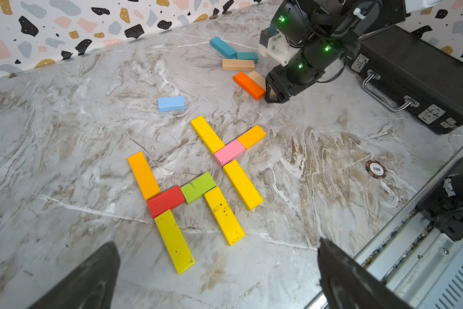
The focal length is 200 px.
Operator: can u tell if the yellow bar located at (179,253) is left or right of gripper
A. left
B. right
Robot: A
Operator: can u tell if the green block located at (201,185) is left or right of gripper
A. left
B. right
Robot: A
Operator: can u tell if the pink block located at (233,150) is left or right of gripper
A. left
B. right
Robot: B
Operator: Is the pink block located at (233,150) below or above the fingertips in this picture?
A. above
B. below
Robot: A
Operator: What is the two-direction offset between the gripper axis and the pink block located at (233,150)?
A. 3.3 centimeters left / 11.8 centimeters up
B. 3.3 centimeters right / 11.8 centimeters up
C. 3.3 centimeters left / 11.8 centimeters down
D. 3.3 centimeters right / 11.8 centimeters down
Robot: D
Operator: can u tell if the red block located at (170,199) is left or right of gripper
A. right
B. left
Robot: B
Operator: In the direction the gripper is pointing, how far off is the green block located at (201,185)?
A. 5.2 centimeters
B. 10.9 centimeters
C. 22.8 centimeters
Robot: C
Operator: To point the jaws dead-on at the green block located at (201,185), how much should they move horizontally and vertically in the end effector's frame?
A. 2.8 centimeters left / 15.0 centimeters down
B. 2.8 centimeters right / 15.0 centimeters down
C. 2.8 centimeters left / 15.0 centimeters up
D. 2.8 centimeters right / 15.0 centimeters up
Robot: A
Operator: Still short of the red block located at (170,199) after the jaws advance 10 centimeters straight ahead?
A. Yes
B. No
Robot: A
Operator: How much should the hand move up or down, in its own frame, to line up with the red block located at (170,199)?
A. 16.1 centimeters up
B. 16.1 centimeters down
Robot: B
